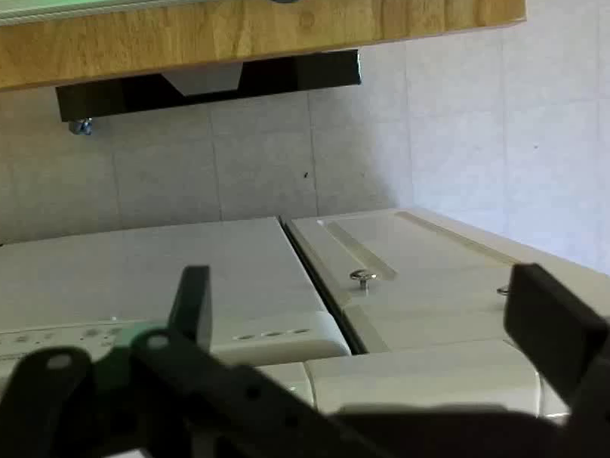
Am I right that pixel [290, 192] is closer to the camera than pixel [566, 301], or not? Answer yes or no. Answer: No
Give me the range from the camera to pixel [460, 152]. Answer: 4.3 ft
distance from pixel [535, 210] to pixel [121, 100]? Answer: 3.2 ft
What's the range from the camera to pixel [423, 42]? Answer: 4.1 ft
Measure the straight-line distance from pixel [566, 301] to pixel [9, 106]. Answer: 4.3 ft
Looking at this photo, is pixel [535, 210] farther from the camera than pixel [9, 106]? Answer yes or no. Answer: Yes
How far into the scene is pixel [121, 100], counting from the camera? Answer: 3.8 ft
